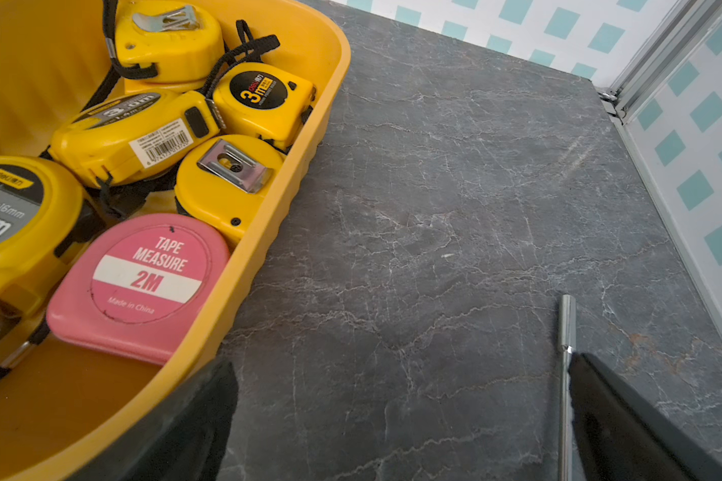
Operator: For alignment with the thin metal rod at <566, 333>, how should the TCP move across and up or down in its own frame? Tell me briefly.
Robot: Move 9.7 cm to the right and 7.0 cm down.
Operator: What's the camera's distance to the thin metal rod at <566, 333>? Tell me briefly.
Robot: It's 20.0 cm away.
